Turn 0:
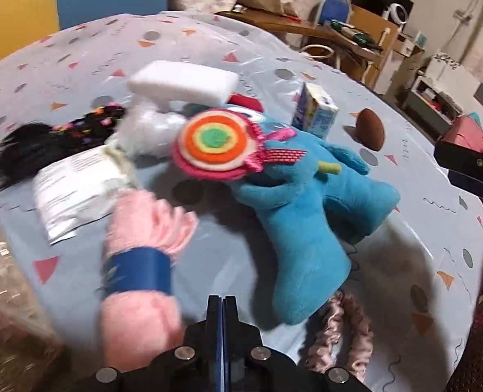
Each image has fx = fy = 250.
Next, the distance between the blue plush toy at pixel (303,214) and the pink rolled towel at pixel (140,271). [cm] 11.0
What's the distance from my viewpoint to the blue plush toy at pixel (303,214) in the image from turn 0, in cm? 16.7
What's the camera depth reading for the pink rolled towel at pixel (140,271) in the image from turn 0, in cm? 12.3
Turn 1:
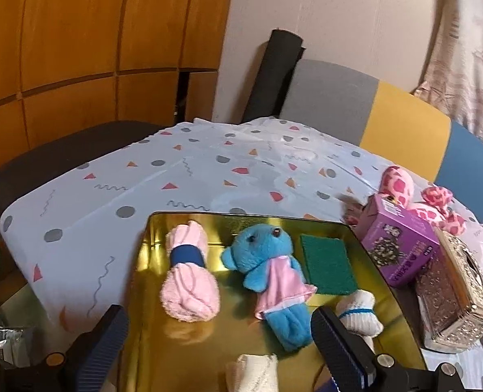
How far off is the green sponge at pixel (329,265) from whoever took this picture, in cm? 29.4
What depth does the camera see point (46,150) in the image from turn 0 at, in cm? 18.4
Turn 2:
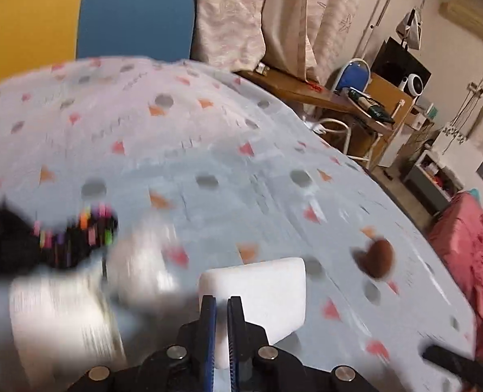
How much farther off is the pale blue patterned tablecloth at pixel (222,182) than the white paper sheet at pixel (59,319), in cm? 19.9
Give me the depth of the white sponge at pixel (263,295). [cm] 13.8
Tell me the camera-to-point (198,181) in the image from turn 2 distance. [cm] 31.1
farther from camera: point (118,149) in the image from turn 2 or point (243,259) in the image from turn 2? point (118,149) in the image from turn 2
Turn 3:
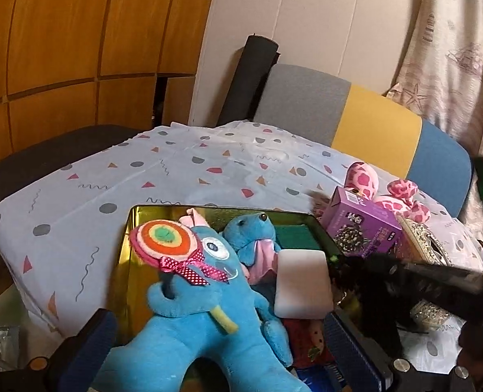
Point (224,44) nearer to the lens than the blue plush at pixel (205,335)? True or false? false
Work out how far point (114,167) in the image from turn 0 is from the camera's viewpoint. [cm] 18.4
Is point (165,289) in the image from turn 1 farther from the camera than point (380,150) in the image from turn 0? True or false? false
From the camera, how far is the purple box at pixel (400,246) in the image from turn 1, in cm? 29.4
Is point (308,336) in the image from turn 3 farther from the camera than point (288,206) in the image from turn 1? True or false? false
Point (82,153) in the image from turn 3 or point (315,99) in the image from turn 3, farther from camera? point (315,99) in the image from turn 3
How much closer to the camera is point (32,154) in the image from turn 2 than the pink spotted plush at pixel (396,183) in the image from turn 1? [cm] 12.1
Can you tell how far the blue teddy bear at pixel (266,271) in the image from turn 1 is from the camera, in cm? 24.8
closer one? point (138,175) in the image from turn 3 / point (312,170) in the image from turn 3 point (138,175) in the image from turn 3
